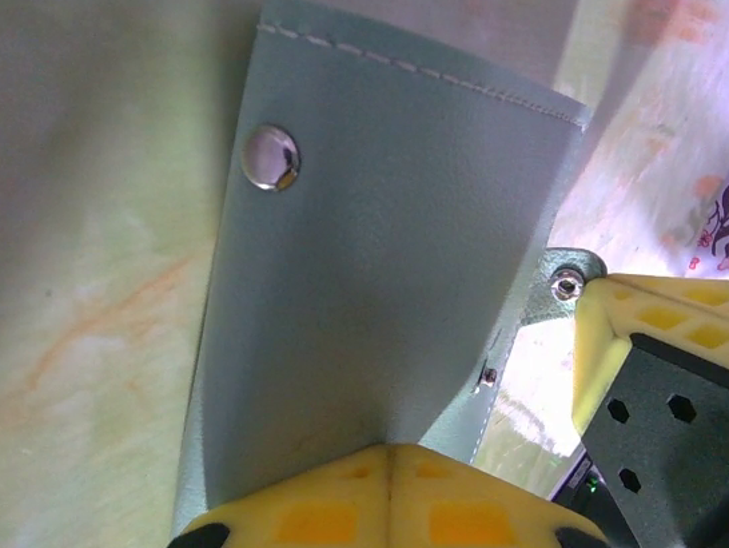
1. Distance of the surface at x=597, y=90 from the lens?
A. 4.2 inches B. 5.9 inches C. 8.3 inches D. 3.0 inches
B. 5.9 inches
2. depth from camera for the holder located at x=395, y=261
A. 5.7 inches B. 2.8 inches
B. 2.8 inches
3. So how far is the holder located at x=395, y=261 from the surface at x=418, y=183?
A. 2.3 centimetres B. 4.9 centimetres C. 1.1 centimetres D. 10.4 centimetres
C. 1.1 centimetres
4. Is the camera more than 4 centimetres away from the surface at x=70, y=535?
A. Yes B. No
A. Yes
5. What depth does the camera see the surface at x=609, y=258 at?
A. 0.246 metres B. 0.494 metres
A. 0.246 metres
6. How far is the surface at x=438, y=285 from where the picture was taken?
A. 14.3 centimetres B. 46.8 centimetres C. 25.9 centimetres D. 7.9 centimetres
D. 7.9 centimetres
